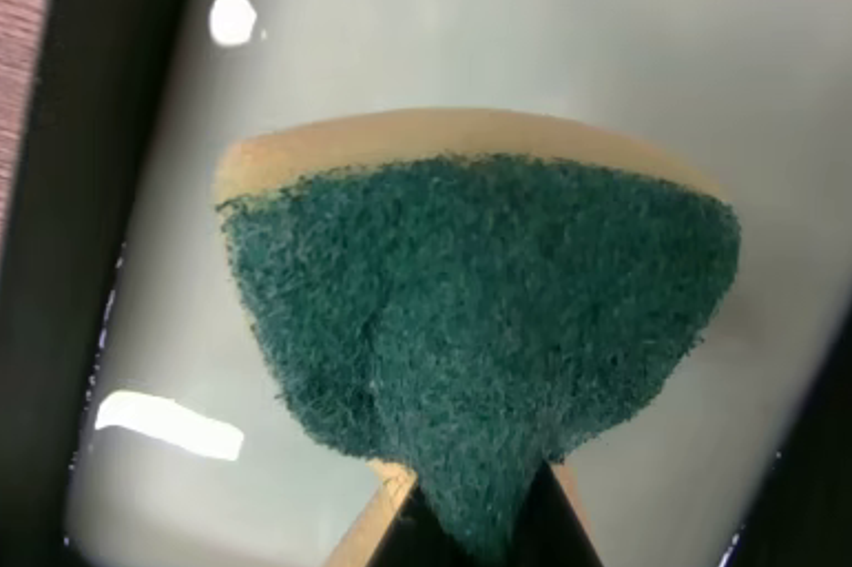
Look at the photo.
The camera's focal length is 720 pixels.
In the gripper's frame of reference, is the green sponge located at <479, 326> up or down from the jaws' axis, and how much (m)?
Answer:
up by 0.027 meters
